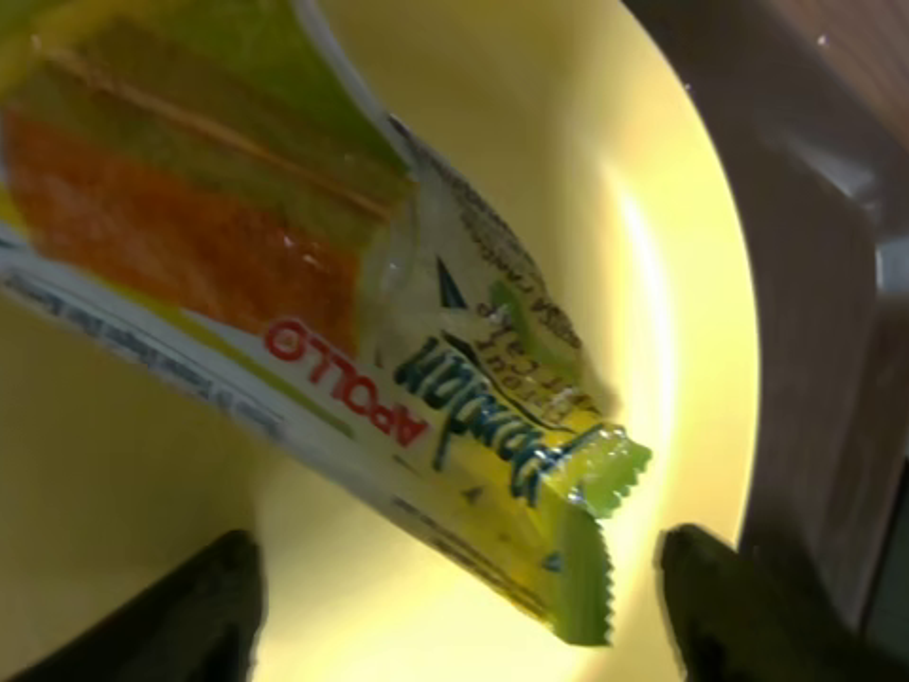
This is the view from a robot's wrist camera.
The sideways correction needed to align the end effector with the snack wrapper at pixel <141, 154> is 35 millimeters left.
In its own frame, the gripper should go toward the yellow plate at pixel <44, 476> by 54 millimeters left and 20 millimeters up.
